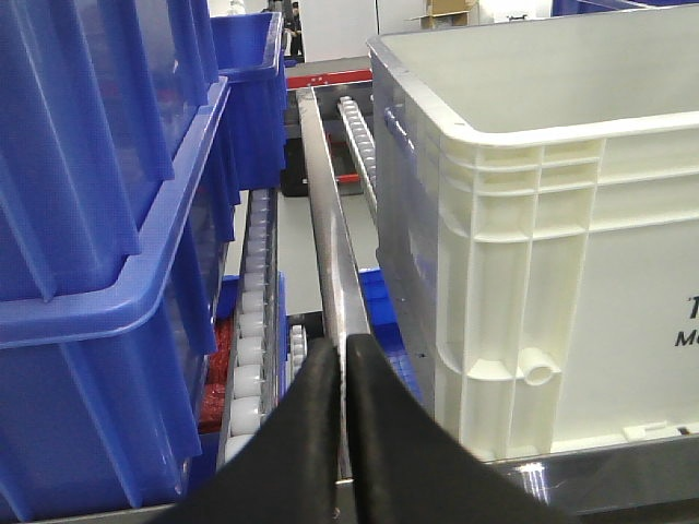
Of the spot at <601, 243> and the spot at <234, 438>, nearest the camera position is the spot at <601, 243>.
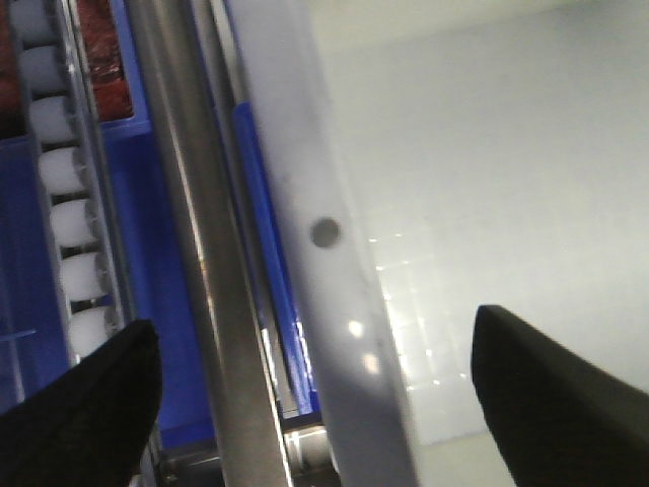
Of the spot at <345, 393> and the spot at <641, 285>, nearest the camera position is the spot at <345, 393>.
